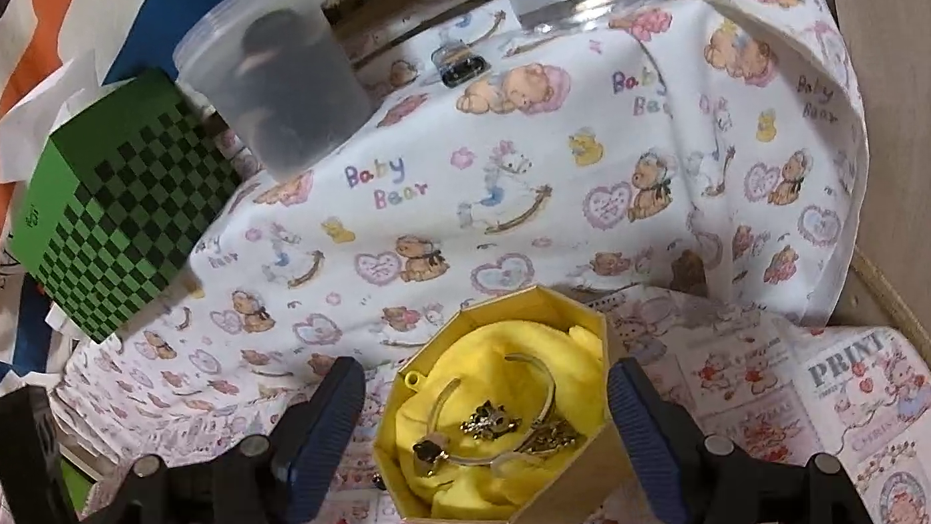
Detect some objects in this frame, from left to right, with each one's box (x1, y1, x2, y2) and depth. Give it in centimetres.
1. yellow cloth: [395, 321, 604, 519]; 17.6 cm
2. silver charm bracelet: [412, 353, 580, 476]; 15.8 cm

